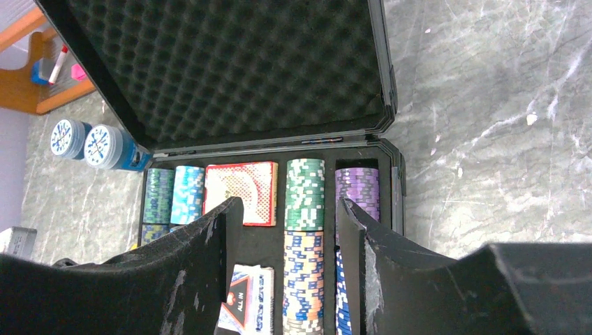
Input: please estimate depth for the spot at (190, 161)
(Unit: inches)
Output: 14.7 in.
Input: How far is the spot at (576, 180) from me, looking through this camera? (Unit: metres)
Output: 0.249 m.
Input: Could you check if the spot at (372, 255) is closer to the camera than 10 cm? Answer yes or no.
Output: Yes.
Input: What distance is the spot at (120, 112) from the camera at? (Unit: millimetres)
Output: 377 mm.
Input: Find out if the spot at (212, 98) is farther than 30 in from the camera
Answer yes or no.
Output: No.
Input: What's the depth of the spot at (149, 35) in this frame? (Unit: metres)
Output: 0.316 m.
